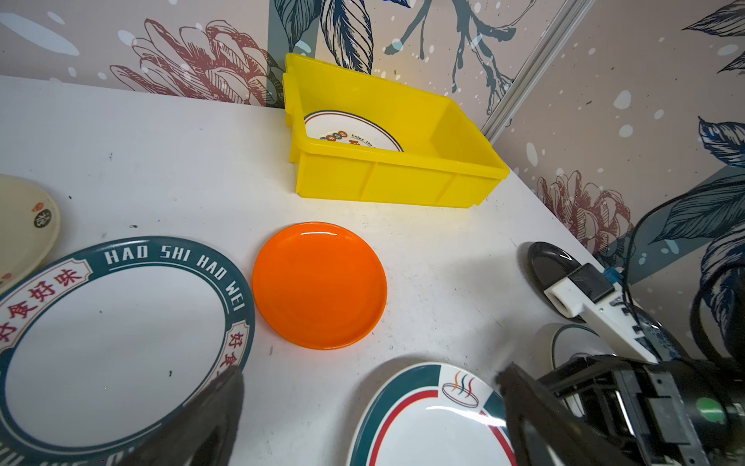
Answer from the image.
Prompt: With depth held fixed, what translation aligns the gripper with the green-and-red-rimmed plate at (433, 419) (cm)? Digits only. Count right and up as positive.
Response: [6.3, -19.1]

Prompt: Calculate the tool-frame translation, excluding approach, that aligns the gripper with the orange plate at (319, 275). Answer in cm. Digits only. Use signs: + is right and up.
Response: [-6.1, -10.0]

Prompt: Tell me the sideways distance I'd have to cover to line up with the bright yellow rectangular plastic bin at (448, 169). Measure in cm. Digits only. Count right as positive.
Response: 12.0

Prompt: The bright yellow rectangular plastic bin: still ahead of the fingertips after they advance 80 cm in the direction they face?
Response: no

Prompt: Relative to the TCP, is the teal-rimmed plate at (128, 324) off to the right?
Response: no

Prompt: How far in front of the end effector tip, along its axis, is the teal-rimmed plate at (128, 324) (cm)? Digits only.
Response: 10.0

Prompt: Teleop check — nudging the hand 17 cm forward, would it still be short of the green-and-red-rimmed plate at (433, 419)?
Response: no

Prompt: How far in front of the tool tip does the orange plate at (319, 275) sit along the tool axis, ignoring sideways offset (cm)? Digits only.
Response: 19.1

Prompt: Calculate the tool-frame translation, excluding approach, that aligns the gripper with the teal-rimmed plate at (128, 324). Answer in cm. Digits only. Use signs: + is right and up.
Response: [-20.5, -8.0]

